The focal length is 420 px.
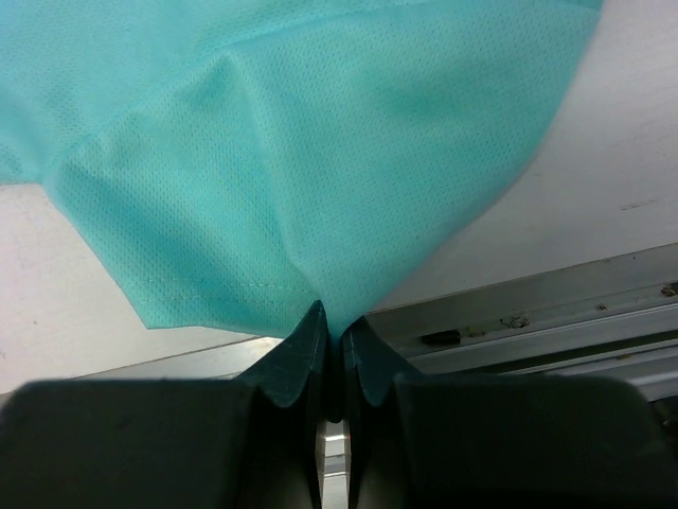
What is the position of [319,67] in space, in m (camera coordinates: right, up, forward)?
(-0.006, 0.059, 0.129)

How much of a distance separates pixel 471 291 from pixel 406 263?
0.026 m

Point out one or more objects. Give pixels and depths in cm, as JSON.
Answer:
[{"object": "fabric", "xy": [318, 159], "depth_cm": 13.8}, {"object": "metal rail", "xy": [551, 318], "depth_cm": 15.2}]

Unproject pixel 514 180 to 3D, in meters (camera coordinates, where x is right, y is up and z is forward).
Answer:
(0.058, 0.025, 0.136)

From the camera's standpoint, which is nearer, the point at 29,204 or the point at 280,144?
the point at 280,144

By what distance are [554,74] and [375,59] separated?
0.055 metres

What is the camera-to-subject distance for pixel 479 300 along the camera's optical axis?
0.495 feet

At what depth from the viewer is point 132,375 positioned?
0.582ft

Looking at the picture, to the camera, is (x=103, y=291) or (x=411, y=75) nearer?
(x=411, y=75)

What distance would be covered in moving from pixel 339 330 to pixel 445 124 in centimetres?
7.4

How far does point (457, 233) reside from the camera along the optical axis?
142 mm

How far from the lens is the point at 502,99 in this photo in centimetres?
12.8

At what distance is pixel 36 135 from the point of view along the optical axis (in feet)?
0.494

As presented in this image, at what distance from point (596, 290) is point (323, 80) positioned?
11.9 centimetres

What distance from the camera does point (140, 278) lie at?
15.5cm

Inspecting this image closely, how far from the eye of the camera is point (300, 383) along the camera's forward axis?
77 millimetres

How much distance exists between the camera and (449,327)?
6.15 inches
